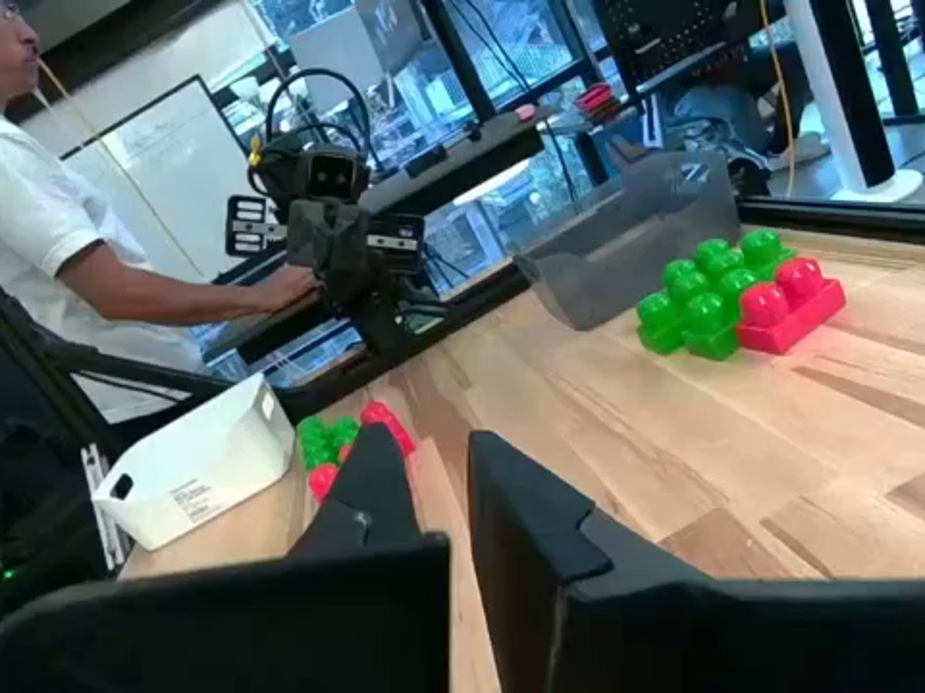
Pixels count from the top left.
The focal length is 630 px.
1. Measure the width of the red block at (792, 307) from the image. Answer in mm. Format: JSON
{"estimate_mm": 43}
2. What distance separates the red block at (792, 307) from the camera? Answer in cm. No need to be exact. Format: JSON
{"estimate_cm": 41}
